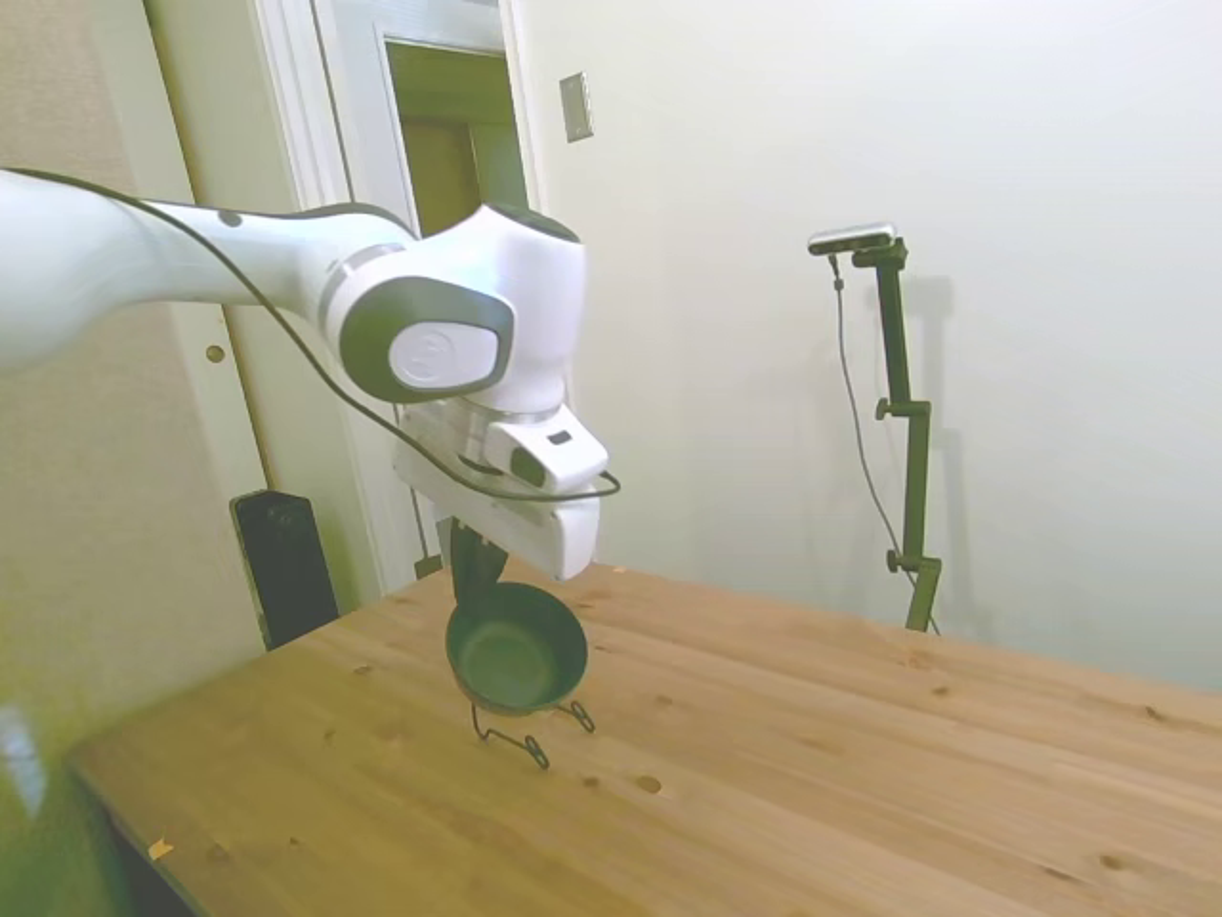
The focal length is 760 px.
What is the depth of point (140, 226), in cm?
44.4
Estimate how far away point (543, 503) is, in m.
0.56
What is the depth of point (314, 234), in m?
0.52
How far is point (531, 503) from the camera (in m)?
0.57
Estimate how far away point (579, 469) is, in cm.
54.4
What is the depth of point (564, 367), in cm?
54.7
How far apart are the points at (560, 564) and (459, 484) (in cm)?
11.4
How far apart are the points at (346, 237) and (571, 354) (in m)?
0.17
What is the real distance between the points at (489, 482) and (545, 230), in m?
0.20
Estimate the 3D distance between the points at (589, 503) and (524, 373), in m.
0.11
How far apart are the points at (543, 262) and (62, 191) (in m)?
0.26
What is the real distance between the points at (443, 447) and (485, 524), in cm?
7.2
